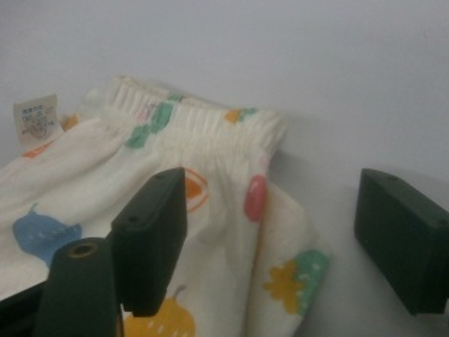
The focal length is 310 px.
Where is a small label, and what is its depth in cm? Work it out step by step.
Position in the image: (37, 121)
Edges: (33, 100), (44, 145)
Size in pixels = √((44 - 33)² + (145 - 100)²) = 46 px
Actual size ≈ 2.2 cm
Depth = focal length × actual size / size in pixels = 310 × 2.2 / 46 = 14.8 cm
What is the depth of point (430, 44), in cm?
12.7
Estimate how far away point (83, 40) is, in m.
0.212
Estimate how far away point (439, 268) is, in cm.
6.5
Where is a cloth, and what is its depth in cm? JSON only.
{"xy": [148, 129], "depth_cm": 13.1}
